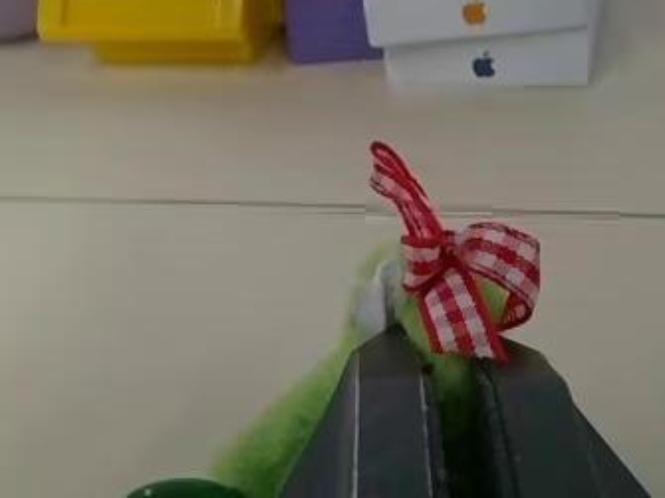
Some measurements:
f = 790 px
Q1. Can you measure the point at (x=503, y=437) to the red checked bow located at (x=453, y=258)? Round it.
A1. 2cm

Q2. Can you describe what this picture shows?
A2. A dark gripper is at a fuzzy green item with a red and white checked ribbon, above a pale surface with yellow, purple and white objects at the far edge.

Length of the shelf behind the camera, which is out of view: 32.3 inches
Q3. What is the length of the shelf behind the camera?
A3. 32.3 inches

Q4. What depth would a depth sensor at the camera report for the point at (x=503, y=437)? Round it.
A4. 7cm

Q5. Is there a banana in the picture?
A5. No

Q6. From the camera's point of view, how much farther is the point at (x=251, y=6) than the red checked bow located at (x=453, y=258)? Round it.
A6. 35cm

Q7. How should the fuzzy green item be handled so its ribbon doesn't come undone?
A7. Grip the fuzzy part gently

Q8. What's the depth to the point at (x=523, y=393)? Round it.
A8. 7cm

